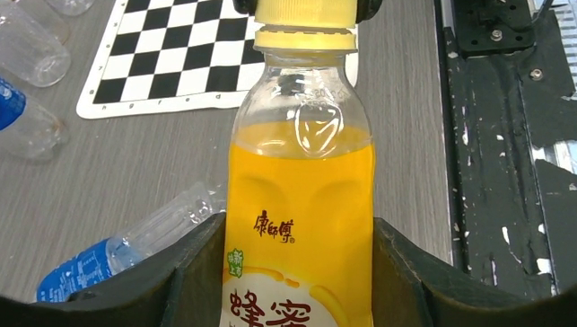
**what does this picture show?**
a wrist camera view of a yellow drink bottle between dark gripper fingers, with clear plastic bottles and a black and white checkerboard on a grey surface behind it.

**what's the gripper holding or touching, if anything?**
looks like a yellow drink bottle

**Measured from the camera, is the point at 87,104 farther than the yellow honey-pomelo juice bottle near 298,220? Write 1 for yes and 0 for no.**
1

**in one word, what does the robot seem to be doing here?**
grasping

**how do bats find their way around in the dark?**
most bats make high-pitched calls and listen for the echoes, which is called echolocation.

